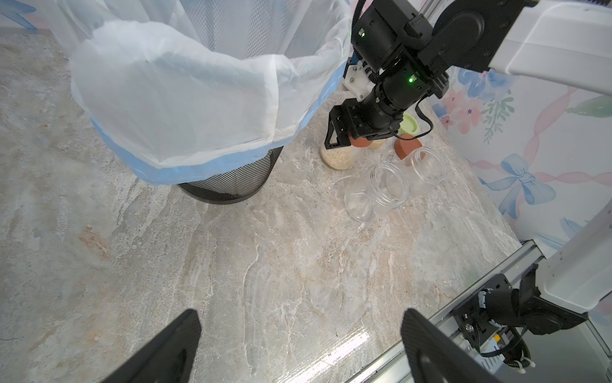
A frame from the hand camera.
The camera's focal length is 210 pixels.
Give me the range from the camera to the jar at x=385, y=174.
[A] 40.0 cm
[B] 21.5 cm
[A] 40.0 cm
Left or right: which way must the jaws travel to line up with the jar at x=385, y=174?
[A] right
[B] left
[A] right
